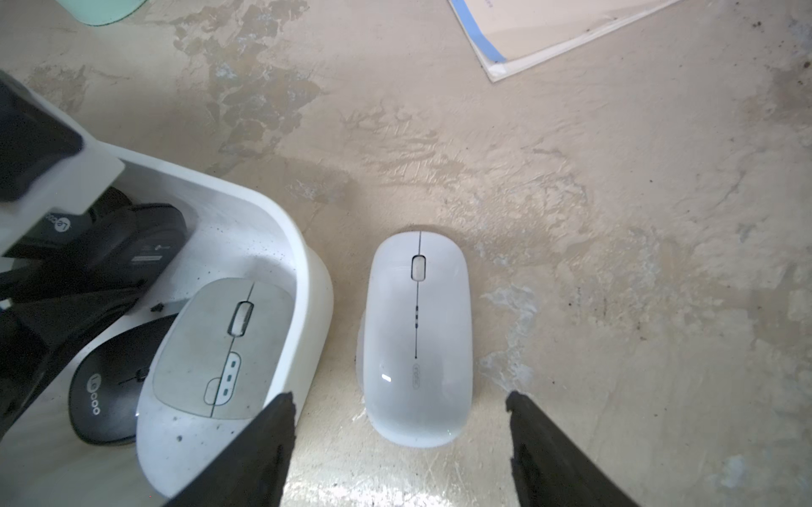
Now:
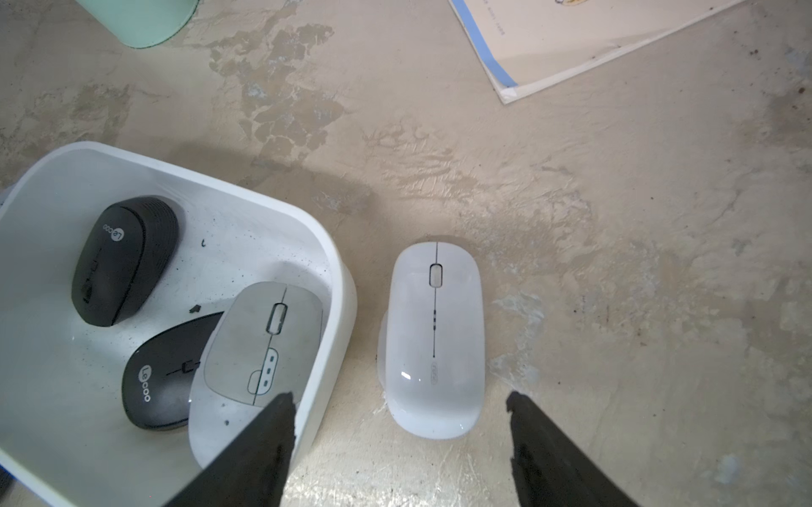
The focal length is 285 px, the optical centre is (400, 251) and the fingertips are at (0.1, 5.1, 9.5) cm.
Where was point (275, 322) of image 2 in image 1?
[238, 322]
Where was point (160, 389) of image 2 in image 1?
[111, 400]
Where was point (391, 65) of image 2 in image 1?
[371, 42]
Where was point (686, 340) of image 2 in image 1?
[689, 333]
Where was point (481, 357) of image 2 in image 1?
[469, 356]
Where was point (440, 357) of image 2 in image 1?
[423, 357]
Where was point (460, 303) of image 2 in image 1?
[446, 298]
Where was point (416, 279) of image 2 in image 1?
[397, 273]
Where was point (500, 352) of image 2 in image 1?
[490, 351]
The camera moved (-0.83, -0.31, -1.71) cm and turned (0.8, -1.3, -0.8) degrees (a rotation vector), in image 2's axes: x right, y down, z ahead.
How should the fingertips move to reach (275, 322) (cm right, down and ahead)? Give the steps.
Match in image 1: (238, 322)
Lens distortion: small
Corrected for the turn = (238, 322) rotated by (-0.8, 1.3, 0.8) degrees = (245, 323)
Disparity in x = 245 − 275 = -30 px
Pixels from centre = 245 − 400 = -155 px
Depth = (focal length × move right − pixels from centre × move ahead) ÷ disparity = (285 × (-0.83) − (-155) × (-1.71)) ÷ (-30) = (-236.55 − 265.05) ÷ (-30) = -501.6 ÷ (-30) = 16.7 cm
Right of the camera ≈ -7.3 cm
Down from the camera ≈ 3.9 cm
Offset = (right, down, depth) − fingertips = (-7.3, 3.9, 16.7) − (0.1, 5.1, 9.5) = (-7.4, -1.2, 7.2) cm
Between the fingers? no
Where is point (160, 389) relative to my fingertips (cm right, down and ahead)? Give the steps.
Match in image 1: (111, 400)
Lens distortion: small
Corrected for the turn = (111, 400) rotated by (-0.8, 1.3, 0.8) degrees = (120, 398)
Disparity in x = 120 − 160 = -40 px
Pixels from centre = 120 − 400 = -280 px
Depth = (focal length × move right − pixels from centre × move ahead) ÷ disparity = (285 × (-0.83) − (-280) × (-1.71)) ÷ (-40) = (-236.55 − 478.8) ÷ (-40) = -715.35 ÷ (-40) = 17.9 cm
Right of the camera ≈ -15.1 cm
Down from the camera ≈ 8.1 cm
Offset = (right, down, depth) − fingertips = (-15.1, 8.1, 17.9) − (0.1, 5.1, 9.5) = (-15.2, 3.0, 8.4) cm
Between the fingers? no
